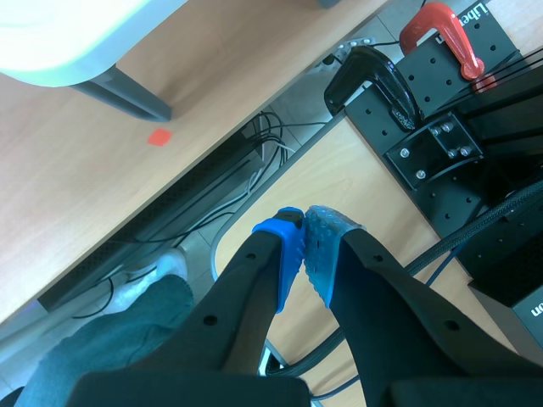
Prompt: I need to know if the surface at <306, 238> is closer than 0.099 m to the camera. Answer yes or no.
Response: no

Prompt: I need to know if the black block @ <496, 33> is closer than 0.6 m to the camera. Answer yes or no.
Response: yes

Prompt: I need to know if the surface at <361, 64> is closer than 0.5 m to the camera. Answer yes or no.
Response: yes

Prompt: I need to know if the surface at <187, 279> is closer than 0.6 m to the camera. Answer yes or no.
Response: no

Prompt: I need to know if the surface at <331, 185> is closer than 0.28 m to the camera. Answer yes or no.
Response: no

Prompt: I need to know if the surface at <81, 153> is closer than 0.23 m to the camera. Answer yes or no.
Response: no

